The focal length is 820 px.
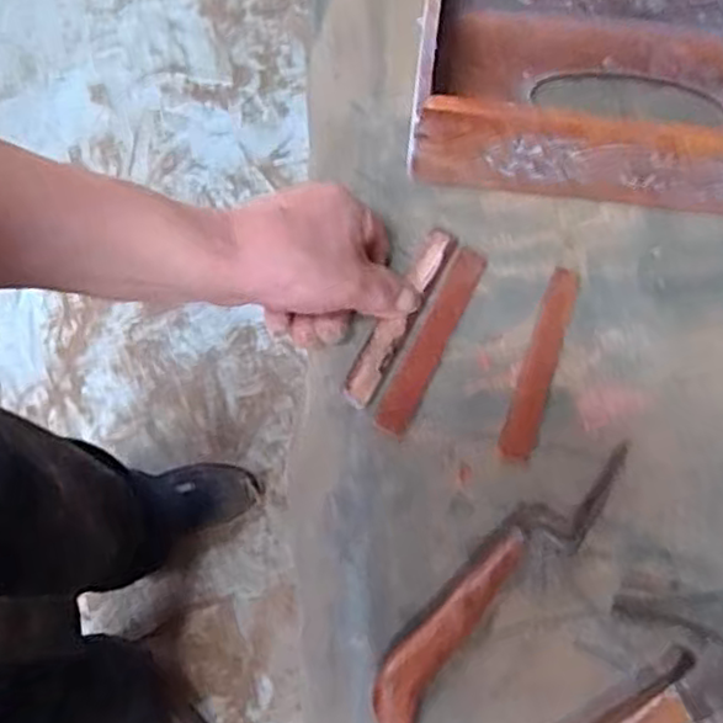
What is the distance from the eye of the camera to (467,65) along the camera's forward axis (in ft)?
1.662

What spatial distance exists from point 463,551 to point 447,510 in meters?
0.023

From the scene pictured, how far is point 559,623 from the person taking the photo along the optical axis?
17.97 inches

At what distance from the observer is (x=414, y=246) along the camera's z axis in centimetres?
48.4

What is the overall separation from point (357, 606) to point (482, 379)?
0.145m

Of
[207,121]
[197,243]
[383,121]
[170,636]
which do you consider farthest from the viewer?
[207,121]

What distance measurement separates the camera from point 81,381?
1284 millimetres

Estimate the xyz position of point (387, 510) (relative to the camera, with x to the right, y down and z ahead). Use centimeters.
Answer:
(1.4, 8.2, 46.1)

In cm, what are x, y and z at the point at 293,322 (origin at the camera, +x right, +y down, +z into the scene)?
(-3.9, -2.3, 46.7)

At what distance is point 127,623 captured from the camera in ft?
3.983

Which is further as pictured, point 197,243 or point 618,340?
point 618,340

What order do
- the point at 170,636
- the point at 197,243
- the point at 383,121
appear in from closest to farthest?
the point at 197,243 < the point at 383,121 < the point at 170,636

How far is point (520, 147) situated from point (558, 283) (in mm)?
89

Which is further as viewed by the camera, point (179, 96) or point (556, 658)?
point (179, 96)

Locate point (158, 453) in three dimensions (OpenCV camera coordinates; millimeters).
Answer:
(-317, 142, 1277)

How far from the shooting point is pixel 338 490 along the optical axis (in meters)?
0.469

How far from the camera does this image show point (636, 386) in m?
0.479

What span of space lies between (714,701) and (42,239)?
39.9 centimetres

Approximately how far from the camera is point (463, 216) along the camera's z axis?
1.622 feet

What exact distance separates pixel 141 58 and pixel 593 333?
1163mm

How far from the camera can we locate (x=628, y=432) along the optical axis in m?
0.473

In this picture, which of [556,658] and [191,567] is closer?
[556,658]

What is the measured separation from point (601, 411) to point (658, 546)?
79mm
